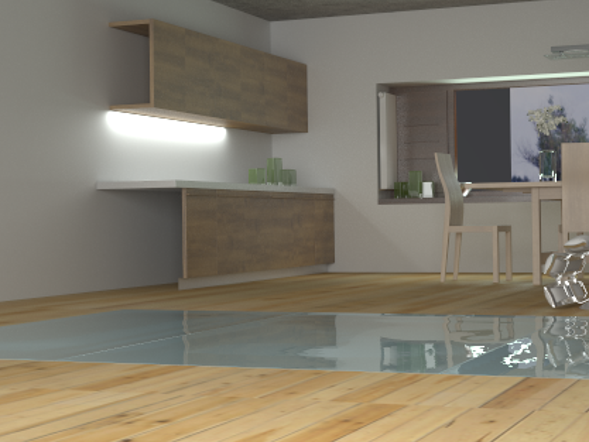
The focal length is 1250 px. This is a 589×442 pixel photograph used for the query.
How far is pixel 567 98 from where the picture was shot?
456 inches

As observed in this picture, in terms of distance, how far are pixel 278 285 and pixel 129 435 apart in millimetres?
6651

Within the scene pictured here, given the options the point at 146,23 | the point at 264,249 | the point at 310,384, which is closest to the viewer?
the point at 310,384

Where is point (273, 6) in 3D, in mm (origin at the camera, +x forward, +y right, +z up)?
(11363, -192, 1952)

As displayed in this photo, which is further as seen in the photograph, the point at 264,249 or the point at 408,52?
the point at 408,52

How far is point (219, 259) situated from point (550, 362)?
5.58 metres

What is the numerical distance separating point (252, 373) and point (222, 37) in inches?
295

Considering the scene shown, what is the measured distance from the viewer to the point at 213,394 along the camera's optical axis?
141 inches

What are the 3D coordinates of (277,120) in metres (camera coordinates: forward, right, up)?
(11.40, -0.15, 0.91)

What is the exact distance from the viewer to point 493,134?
11846 millimetres

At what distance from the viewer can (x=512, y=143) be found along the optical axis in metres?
11.8

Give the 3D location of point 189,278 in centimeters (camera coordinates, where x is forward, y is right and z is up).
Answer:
(933, -78, -43)

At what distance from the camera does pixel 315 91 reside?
475 inches

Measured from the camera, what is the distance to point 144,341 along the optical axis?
5244 millimetres

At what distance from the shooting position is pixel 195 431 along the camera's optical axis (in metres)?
2.97

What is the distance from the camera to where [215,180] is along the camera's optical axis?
11.1 m

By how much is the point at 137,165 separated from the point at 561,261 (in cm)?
410

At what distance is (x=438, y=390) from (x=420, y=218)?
26.6ft

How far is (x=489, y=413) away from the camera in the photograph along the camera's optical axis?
3179mm

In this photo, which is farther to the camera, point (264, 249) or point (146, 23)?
point (264, 249)

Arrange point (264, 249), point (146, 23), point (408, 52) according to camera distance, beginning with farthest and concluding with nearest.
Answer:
1. point (408, 52)
2. point (264, 249)
3. point (146, 23)

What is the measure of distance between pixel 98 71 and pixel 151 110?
1.74 feet
